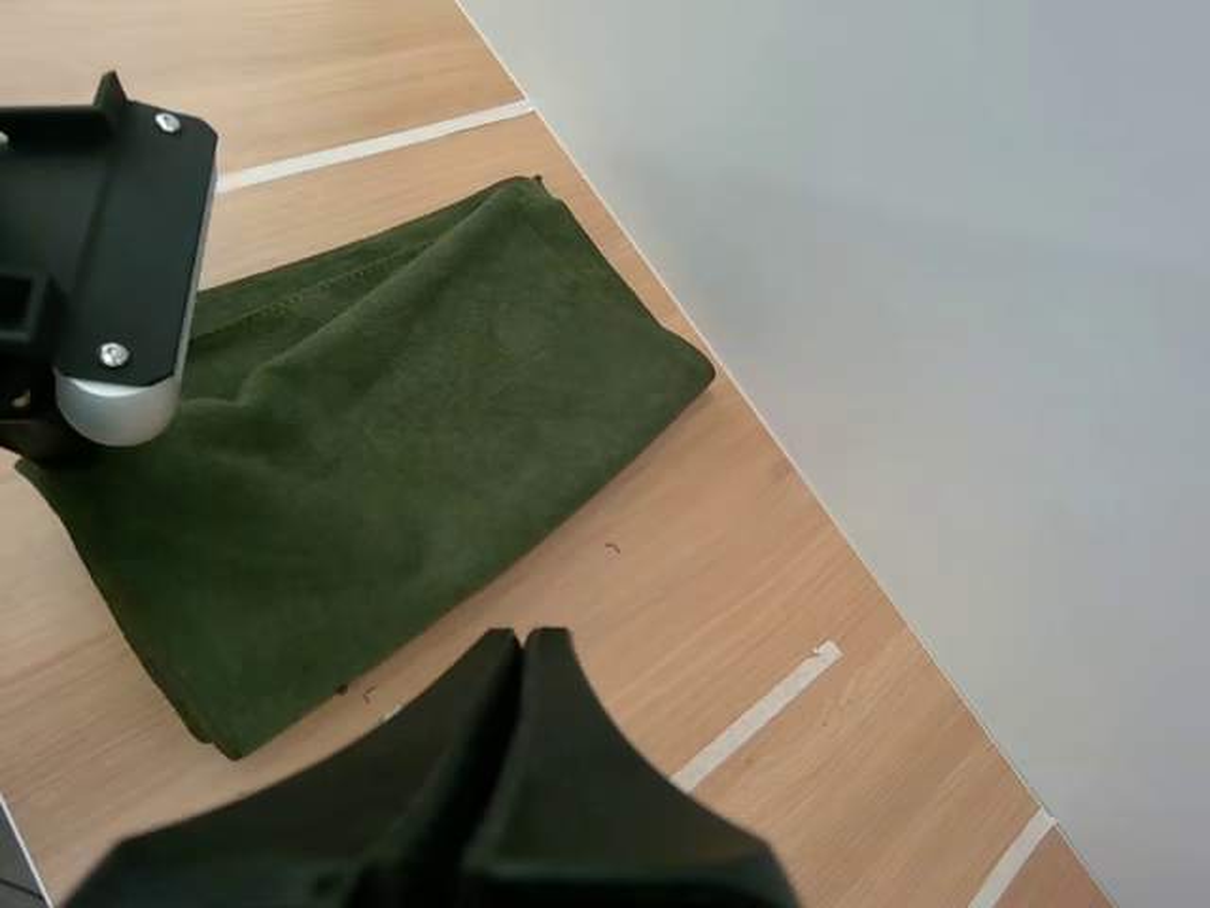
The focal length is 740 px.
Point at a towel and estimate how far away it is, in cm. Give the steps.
Position in the image: (379, 454)
Edges: (112, 611), (597, 249)
Apparent size = √((597 − 112)² + (611 − 249)²) = 605 px
Physical size ≈ 35.5 cm
Depth = focal length × physical size / apparent size = 740 × 35.5 / 605 = 43.4 cm
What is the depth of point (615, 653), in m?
0.412
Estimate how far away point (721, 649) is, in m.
0.434
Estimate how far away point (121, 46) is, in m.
0.461
